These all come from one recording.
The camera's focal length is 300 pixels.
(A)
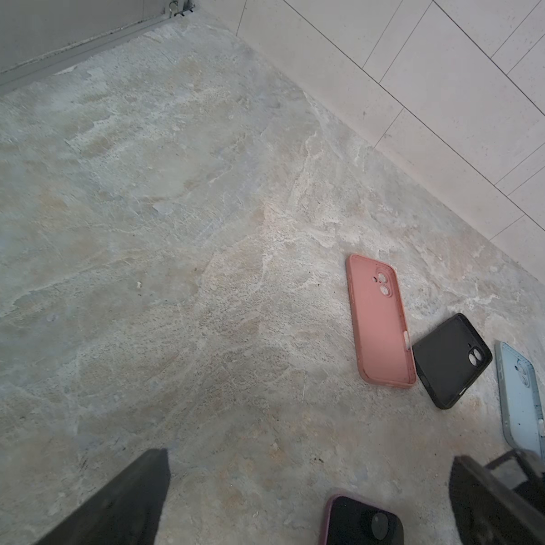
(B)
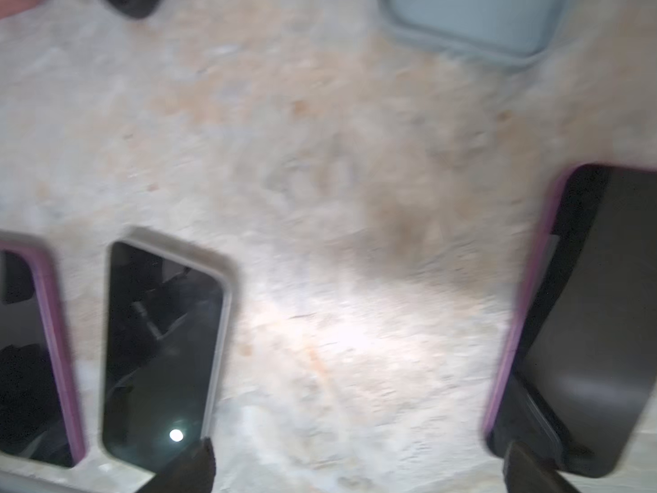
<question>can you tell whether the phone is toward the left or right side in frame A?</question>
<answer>right</answer>
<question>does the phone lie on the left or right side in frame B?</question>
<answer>right</answer>
